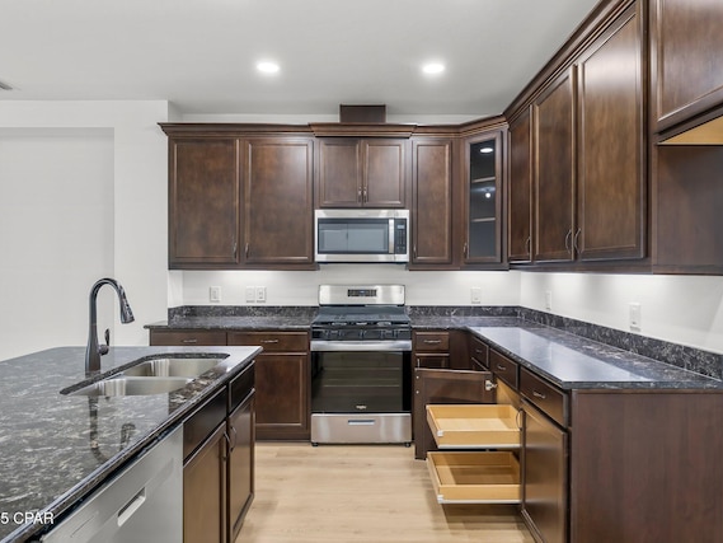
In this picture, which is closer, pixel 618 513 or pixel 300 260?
pixel 618 513

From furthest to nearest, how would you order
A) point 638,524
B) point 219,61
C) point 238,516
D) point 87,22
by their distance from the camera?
1. point 219,61
2. point 87,22
3. point 238,516
4. point 638,524

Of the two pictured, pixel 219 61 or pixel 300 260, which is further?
pixel 300 260

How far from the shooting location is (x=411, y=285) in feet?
13.0

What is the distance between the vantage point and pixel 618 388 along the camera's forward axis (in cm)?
167

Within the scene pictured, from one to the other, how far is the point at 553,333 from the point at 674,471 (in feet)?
4.46

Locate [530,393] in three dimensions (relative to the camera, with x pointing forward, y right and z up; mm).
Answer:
(2091, 790, -569)

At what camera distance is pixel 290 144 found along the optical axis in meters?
3.64

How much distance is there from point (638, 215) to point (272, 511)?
7.59 feet

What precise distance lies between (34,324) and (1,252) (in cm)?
68

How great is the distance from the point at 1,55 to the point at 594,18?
138 inches

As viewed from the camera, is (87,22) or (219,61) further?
(219,61)

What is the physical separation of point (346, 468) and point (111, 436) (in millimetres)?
2131

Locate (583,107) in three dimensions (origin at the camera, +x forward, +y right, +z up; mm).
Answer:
(2155, 1073, 790)

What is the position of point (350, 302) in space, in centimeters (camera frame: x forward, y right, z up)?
(390, -10, -26)

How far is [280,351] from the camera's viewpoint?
3.39 m

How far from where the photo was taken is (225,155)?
143 inches

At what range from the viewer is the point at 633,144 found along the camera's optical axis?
5.76ft

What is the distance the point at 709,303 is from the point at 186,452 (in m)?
2.04

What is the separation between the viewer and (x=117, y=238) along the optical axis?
3.71m

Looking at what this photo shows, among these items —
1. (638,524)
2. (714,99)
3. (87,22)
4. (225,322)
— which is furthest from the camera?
(225,322)

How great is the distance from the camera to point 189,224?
143 inches

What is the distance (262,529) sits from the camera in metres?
2.31
